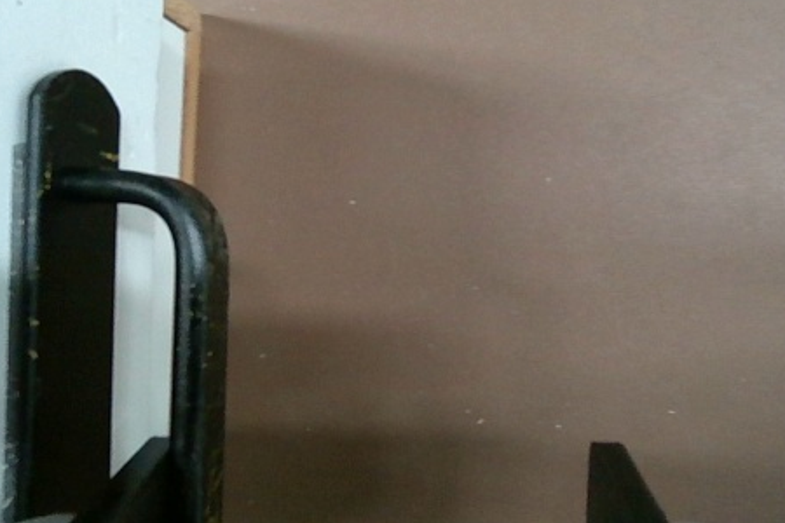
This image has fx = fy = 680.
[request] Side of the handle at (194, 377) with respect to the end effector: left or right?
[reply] left
